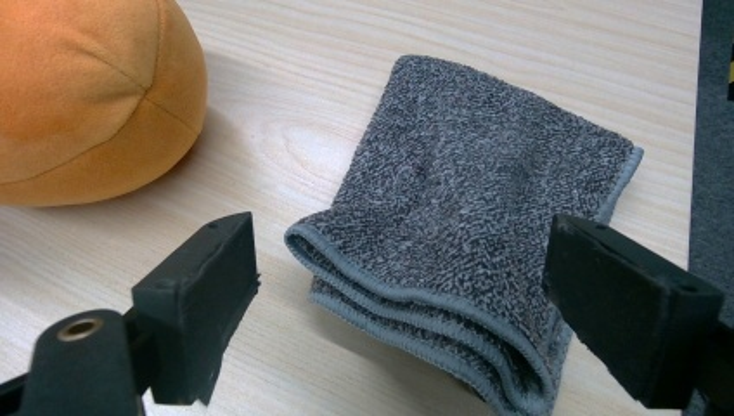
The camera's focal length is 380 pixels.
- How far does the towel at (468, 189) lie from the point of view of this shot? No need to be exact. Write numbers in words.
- fifteen centimetres
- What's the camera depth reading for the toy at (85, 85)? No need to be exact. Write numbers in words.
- fourteen centimetres
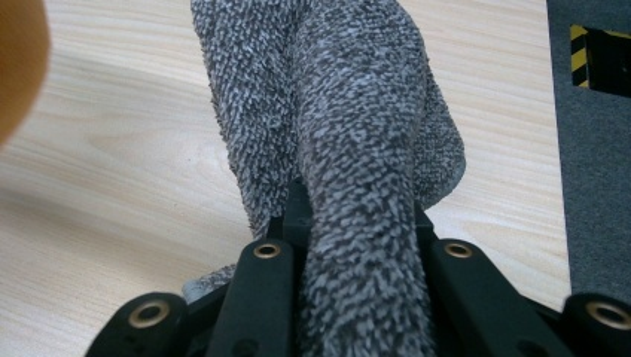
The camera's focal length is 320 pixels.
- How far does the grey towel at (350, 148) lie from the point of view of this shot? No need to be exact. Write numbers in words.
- eight centimetres
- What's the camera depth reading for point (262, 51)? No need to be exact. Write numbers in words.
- ten centimetres
